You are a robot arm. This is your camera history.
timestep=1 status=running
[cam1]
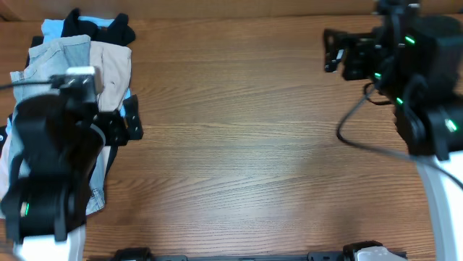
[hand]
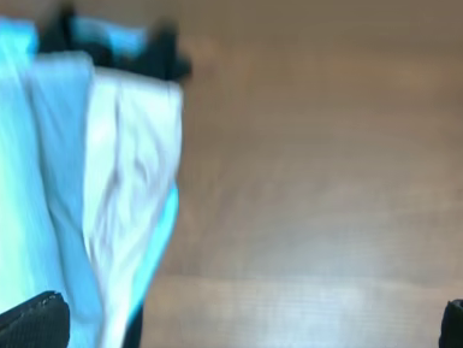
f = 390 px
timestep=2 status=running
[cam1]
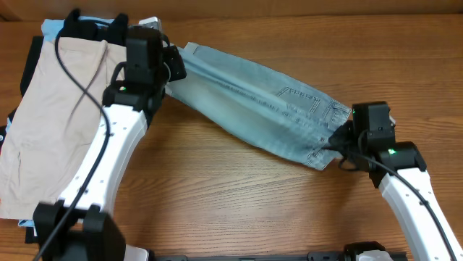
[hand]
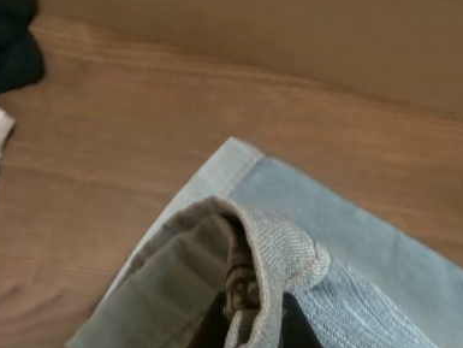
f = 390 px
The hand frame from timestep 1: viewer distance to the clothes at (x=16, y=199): 16.2 inches.
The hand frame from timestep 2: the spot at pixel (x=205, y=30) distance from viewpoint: 15.0 inches.
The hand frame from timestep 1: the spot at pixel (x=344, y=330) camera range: 16.1 inches.
